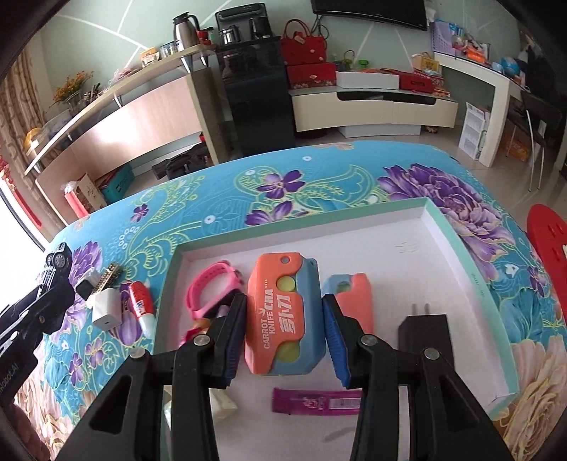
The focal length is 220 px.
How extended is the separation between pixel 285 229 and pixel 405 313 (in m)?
0.142

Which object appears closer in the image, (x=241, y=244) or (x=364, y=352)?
(x=364, y=352)

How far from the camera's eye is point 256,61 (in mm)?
788

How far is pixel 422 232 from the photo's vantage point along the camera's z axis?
0.691ft

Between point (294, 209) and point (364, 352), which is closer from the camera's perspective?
point (364, 352)

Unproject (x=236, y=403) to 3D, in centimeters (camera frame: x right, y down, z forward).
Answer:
(-3.7, 12.7, 13.6)

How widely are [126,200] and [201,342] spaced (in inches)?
17.29

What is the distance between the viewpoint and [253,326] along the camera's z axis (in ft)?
0.330

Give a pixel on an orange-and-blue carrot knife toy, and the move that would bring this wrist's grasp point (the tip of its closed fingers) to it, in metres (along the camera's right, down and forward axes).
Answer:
(284, 319), offset (0.000, 0.000, -0.028)

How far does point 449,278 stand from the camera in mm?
169

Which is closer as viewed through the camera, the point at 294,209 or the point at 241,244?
the point at 241,244

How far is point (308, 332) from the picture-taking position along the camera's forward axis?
0.099 metres

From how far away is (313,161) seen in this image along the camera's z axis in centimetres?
31.9

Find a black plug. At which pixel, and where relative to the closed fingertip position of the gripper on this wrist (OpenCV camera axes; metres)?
[424, 333], offset (0.101, 0.028, -0.007)

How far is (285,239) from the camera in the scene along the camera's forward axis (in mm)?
229

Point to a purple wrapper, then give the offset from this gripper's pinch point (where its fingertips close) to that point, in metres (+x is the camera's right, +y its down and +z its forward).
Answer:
[315,401], offset (0.022, 0.074, -0.007)

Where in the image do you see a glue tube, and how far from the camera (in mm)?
(142,305), 193 mm

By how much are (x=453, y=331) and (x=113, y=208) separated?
23.08 inches

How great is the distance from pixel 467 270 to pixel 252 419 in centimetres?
23.0

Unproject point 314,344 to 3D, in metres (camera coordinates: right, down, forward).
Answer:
(0.016, 0.049, 0.097)

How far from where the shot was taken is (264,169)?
1.065 feet

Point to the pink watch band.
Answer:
(209, 287)
